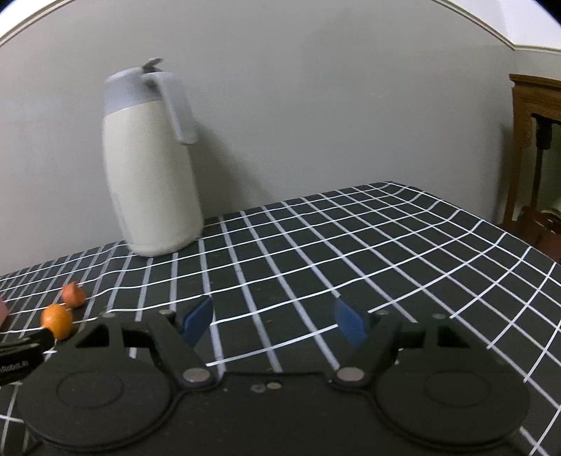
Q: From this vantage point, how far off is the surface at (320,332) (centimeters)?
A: 19.7 centimeters
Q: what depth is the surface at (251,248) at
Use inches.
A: 13.2 inches
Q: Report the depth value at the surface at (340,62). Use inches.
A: 16.5 inches
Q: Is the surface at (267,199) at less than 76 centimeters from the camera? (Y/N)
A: Y
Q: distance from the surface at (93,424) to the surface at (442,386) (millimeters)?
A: 77 millimeters
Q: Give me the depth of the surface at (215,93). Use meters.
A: 0.391 meters
